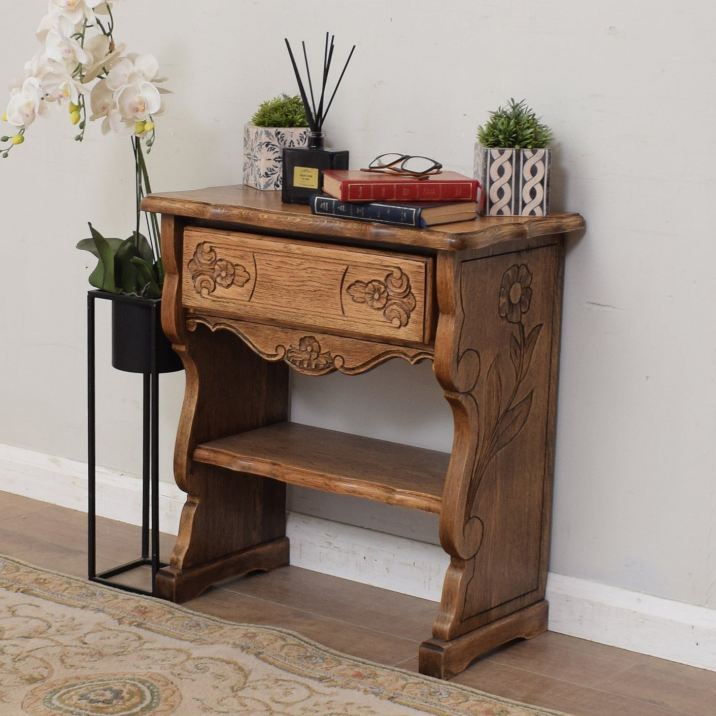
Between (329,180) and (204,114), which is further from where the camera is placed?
(204,114)

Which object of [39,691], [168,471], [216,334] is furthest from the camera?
[168,471]

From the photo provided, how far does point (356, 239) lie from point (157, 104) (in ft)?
2.39

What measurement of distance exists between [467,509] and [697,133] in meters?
0.82

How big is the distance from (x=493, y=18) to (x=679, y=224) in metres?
0.60

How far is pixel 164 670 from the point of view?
12.6 ft

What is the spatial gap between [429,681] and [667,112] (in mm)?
1150

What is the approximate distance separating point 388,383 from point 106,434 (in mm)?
1185

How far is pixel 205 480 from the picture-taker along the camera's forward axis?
180 inches

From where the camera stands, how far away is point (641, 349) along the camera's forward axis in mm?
4081

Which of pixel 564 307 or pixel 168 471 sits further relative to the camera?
pixel 168 471

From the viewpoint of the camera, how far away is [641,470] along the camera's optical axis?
414 cm

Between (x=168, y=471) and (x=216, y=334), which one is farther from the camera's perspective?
(x=168, y=471)

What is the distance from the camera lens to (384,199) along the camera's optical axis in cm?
373

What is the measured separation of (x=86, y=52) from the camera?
168 inches

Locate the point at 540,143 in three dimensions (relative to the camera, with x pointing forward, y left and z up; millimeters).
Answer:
(3970, -348, 409)

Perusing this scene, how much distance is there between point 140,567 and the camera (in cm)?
496

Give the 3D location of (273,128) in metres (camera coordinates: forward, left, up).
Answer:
(4.48, 0.18, 0.49)

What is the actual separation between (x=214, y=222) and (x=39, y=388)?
1561mm

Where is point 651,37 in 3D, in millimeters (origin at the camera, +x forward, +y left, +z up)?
(3896, -549, 600)

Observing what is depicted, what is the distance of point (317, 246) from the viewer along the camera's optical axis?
3887 millimetres

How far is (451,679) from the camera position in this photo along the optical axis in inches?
154

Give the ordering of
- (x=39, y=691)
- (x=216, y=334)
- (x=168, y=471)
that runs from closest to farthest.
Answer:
(x=39, y=691)
(x=216, y=334)
(x=168, y=471)
